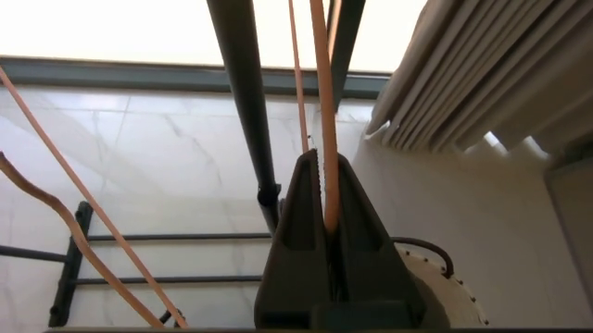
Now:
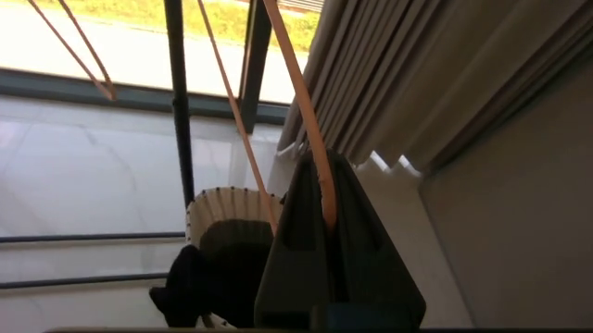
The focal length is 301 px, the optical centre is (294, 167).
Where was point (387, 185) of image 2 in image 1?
[503, 169]
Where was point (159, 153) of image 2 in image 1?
[241, 145]
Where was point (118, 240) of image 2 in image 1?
[207, 237]
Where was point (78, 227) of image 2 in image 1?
[171, 223]
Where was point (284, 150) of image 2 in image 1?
[375, 132]
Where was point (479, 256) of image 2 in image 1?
out of view
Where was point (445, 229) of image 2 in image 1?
[579, 236]
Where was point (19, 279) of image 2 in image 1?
[131, 270]
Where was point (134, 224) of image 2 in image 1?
[221, 222]
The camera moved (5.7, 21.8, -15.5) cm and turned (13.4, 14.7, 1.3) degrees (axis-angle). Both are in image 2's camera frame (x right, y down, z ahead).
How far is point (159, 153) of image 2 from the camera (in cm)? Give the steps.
Match in image 1: (241, 145)
Lens distortion: small
Corrected for the turn = (241, 145) rotated by (-13.4, -14.7, -1.3) degrees = (154, 220)
Parallax in y = 220 - 153 = 67 px
Pixels from centre = 220 - 167 = 53 px
Depth = (focal length * move down - pixels from centre * move ahead) / parallax = (301 * 21.8 - 53 * (-15.5)) / 67 = (6561.8 - (-821.5)) / 67 = 7383.3 / 67 = 110.2 cm
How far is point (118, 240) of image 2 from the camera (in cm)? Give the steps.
Match in image 1: (207, 237)
Lens distortion: small
Corrected for the turn = (207, 237) rotated by (-13.4, -14.7, -1.3) degrees = (103, 336)
Parallax in y = 336 - 240 = 96 px
Pixels from centre = 336 - 167 = 169 px
Depth = (focal length * move down - pixels from centre * move ahead) / parallax = (301 * 21.8 - 169 * (-15.5)) / 96 = (6561.8 - (-2619.5)) / 96 = 9181.3 / 96 = 95.6 cm
